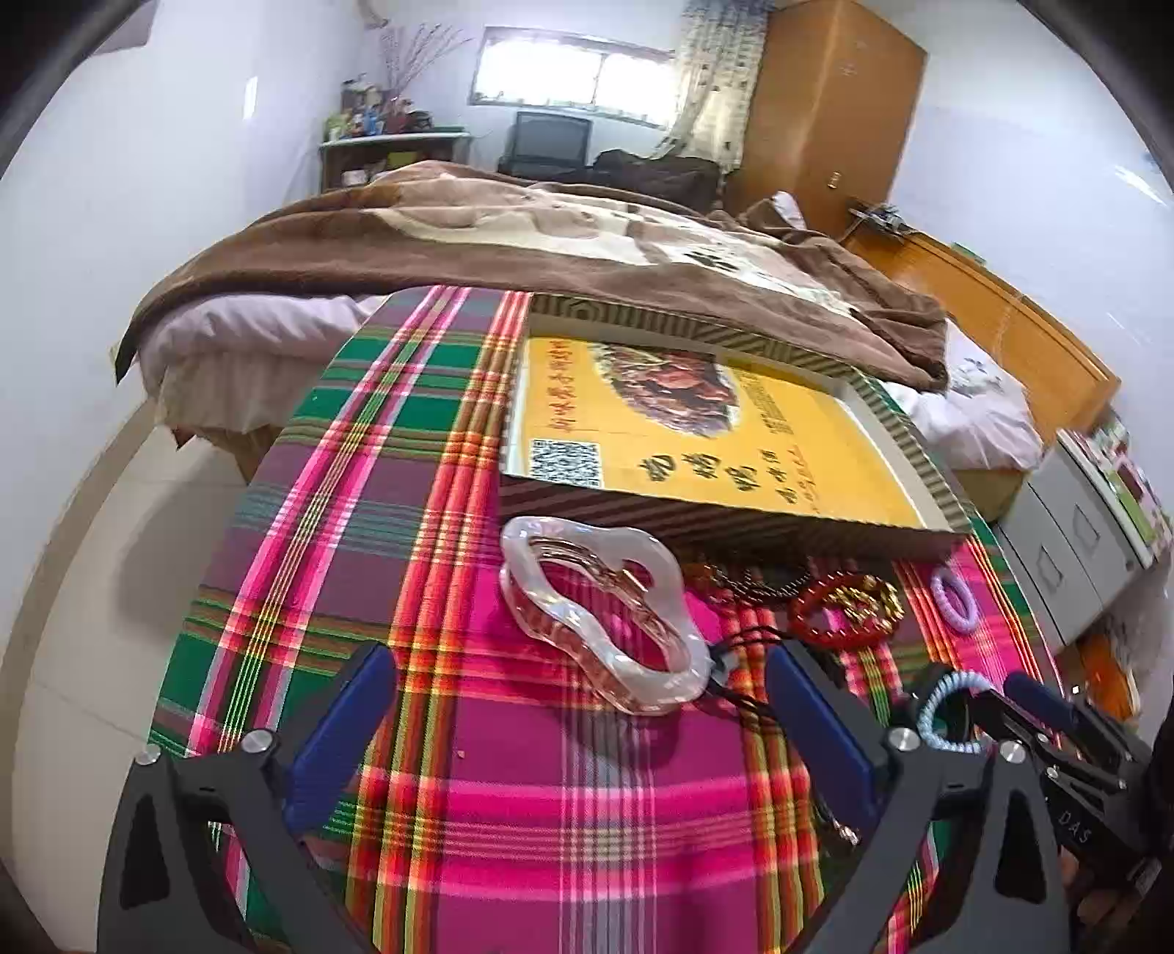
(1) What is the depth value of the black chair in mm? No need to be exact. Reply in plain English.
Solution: It's about 1833 mm away.
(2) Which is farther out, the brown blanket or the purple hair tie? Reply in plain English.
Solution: The brown blanket is more distant.
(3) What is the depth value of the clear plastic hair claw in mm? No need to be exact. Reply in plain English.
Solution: Approximately 172 mm.
